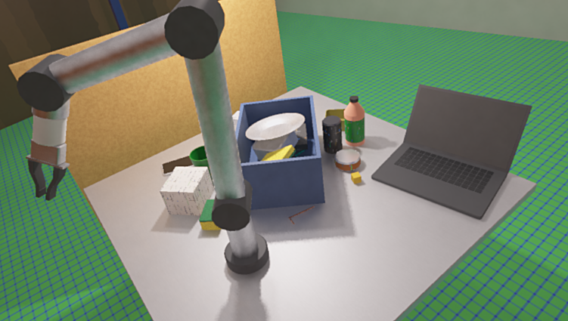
Operator: Estimate the camera's range to the can near (332,134).
Robot: Around 1.28 m
Operator: Check if the box near (187,190) is closer to camera than the spot at (531,172). (yes/no)
Robot: Yes
Operator: Along the viewing direction, how far away is the spot at (536,141)?
Robot: Around 2.27 m
Operator: Range to the laptop near (456,149)?
Robot: Around 1.21 m
Operator: Say which is nearer to the lens: the spot at (396,172) or the spot at (310,112).
Robot: The spot at (396,172)
Operator: Need the farther of the spot at (356,190) and the spot at (274,113) from the camera.
Robot: The spot at (274,113)
